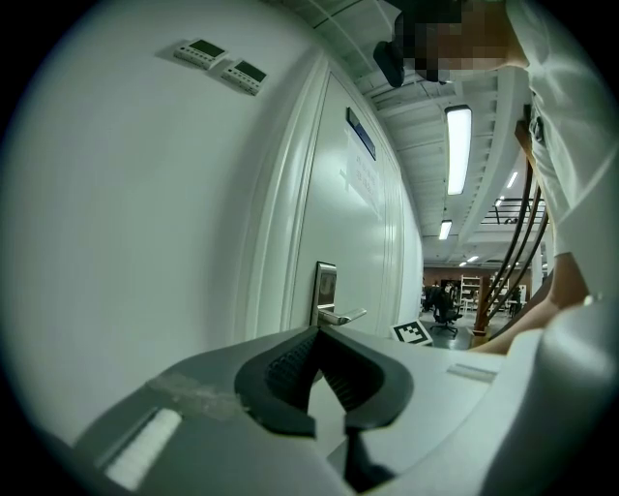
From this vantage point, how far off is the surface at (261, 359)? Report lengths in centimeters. 5.6 cm
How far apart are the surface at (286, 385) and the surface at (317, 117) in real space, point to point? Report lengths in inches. 20.6 in
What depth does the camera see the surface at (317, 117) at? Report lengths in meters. 0.331 m
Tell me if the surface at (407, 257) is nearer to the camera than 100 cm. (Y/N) N
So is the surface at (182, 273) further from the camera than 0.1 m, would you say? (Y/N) Y
